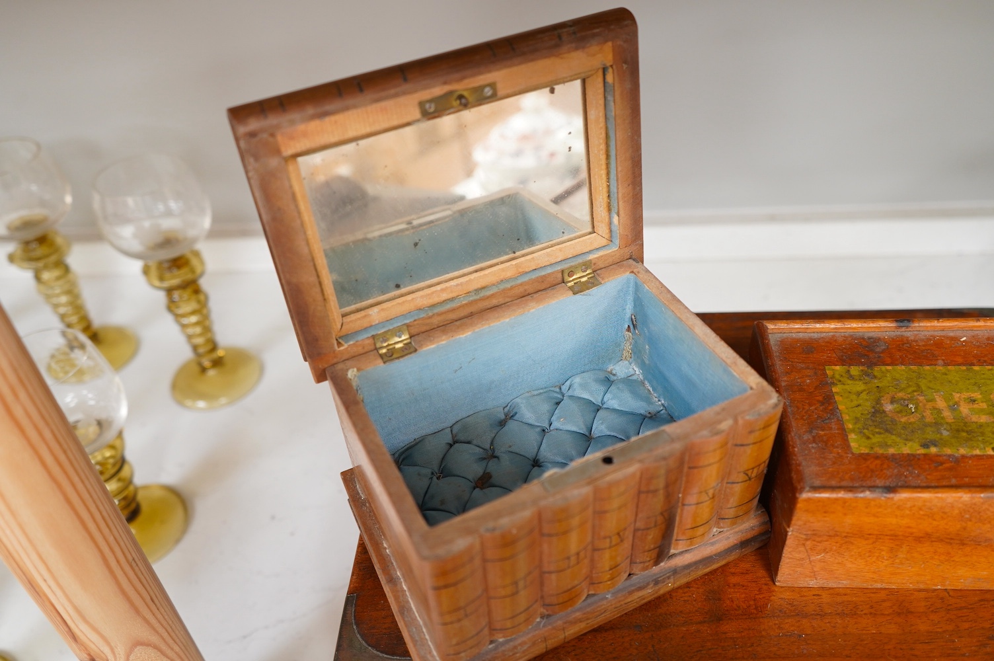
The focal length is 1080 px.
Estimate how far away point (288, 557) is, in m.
0.721
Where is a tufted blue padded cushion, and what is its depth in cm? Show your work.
Pixel: (527, 438)
Opposite edges: (408, 486), (650, 392)
Size in the image = √((650 - 408)² + (486 - 392)²) = 260 px
Actual size ≈ 13.2 cm
Depth = focal length × actual size / size in the image = 1080 × 13.2 / 260 = 54.8 cm
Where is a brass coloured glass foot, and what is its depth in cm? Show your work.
Pixel: (217, 380)
Opposite edges: (173, 394), (262, 364)
Size in the image = √((262 - 173)² + (394 - 364)²) = 94 px
Actual size ≈ 7.4 cm
Depth = focal length × actual size / size in the image = 1080 × 7.4 / 94 = 85.0 cm
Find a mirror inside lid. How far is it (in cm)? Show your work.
Pixel: (451, 191)
Opposite edges: (321, 240), (585, 139)
Size in the image = √((585 - 321)² + (240 - 139)²) = 283 px
Actual size ≈ 13.6 cm
Depth = focal length × actual size / size in the image = 1080 × 13.6 / 283 = 51.9 cm
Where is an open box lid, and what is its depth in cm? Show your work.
Pixel: (449, 182)
Opposite edges: (273, 250), (637, 108)
Size in the image = √((637 - 273)² + (250 - 108)²) = 391 px
Actual size ≈ 18.4 cm
Depth = focal length × actual size / size in the image = 1080 × 18.4 / 391 = 50.8 cm
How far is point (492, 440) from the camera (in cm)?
55.2
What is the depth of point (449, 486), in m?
0.523
